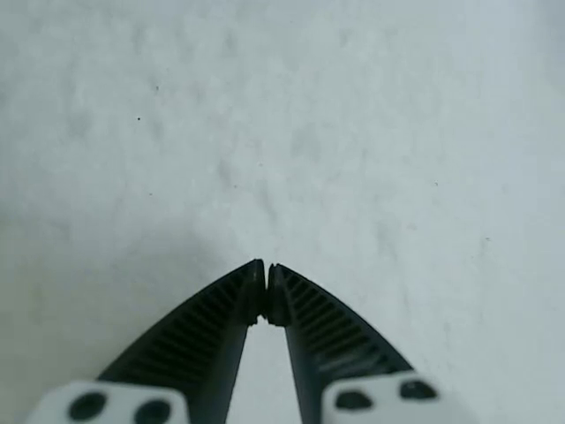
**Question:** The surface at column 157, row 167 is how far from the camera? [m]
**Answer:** Somewhere near 0.158 metres.

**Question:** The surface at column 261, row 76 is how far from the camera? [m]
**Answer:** Somewhere near 0.180 metres.

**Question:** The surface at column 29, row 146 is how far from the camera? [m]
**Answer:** Somewhere near 0.144 metres.

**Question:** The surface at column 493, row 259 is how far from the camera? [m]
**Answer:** Somewhere near 0.214 metres.

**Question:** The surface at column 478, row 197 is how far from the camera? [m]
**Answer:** Somewhere near 0.217 metres.

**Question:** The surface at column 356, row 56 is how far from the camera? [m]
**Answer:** Somewhere near 0.200 metres.

